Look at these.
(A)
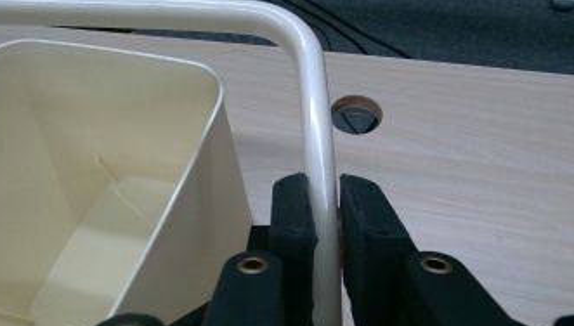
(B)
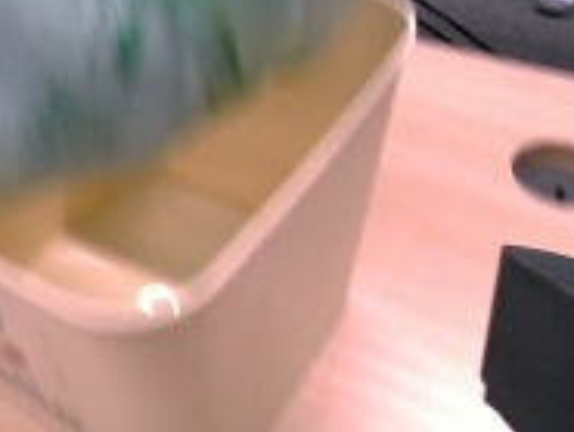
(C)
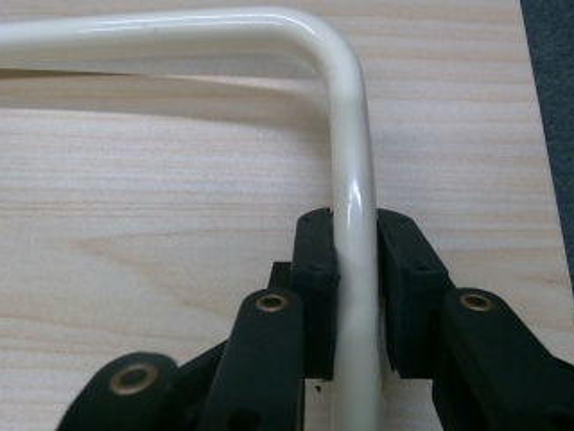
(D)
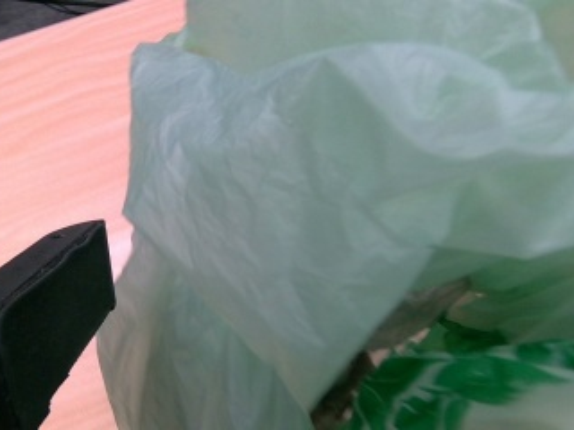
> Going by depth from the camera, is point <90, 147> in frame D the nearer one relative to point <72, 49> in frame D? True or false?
true
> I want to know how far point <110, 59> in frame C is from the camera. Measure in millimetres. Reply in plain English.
The camera is 137 millimetres from point <110, 59> in frame C.
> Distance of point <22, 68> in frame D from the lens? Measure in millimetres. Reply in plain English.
It's roughly 277 millimetres from the lens.
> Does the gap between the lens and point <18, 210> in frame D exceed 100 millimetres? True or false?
true
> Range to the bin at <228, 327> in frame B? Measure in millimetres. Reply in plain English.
It's about 177 millimetres away.
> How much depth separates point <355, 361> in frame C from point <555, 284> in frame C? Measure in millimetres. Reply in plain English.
Depth difference is 31 millimetres.
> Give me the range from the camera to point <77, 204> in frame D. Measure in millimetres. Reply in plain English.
It's about 226 millimetres away.
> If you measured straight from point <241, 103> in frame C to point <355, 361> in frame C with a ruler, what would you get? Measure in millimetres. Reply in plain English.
I get 92 millimetres.
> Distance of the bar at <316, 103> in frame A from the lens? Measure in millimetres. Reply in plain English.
Depth: 97 millimetres.
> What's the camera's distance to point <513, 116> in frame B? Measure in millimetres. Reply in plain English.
I'd say 418 millimetres.
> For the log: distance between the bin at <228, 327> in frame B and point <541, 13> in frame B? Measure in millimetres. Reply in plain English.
It comes to 1655 millimetres.
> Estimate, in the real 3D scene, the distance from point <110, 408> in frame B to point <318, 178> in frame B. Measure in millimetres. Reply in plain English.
I'd say 89 millimetres.
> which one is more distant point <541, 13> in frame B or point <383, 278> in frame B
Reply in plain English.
It's point <541, 13> in frame B.
